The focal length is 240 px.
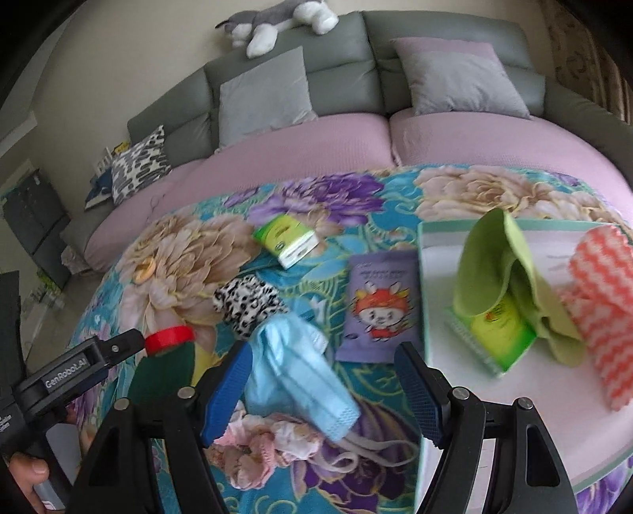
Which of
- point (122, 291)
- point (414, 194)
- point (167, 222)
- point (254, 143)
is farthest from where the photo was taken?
point (254, 143)

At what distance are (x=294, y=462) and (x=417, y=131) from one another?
0.624 metres

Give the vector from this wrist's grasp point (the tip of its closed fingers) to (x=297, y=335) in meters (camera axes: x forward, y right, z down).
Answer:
(0.022, -0.016, -0.001)

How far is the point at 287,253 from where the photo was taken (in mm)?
242

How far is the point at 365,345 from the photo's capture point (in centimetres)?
16.5

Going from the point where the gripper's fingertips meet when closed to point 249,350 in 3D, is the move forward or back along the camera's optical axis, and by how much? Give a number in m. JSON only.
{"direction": "back", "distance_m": 0.019}

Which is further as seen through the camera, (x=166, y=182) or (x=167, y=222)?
(x=166, y=182)

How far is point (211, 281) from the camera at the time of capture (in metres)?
0.270

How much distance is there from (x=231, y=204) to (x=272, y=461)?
1.289 feet

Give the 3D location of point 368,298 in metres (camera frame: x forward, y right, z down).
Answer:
(0.189, 0.037, 0.015)

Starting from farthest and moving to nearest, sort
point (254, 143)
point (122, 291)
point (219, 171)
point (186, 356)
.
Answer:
1. point (254, 143)
2. point (219, 171)
3. point (122, 291)
4. point (186, 356)

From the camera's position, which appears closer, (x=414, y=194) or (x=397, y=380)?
(x=397, y=380)

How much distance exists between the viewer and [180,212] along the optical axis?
467mm

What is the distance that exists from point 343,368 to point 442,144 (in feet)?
1.504

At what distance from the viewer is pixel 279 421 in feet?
0.450

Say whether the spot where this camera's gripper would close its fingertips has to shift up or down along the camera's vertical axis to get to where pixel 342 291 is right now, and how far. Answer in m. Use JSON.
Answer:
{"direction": "up", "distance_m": 0.026}

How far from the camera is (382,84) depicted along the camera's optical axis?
67.4cm

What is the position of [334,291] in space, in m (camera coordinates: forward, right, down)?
(0.216, 0.013, 0.011)

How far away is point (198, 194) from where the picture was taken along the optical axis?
51.8 centimetres

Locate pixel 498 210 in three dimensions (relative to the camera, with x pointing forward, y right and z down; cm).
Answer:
(13.5, 12.7, -4.9)

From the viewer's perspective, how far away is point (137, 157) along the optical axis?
868mm

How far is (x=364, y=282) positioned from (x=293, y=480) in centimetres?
16.4

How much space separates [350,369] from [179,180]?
0.989 meters

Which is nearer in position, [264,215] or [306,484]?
[306,484]

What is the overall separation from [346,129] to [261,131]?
336 mm

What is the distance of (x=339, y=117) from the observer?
0.663 metres

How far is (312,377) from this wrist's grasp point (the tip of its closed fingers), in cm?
2.1
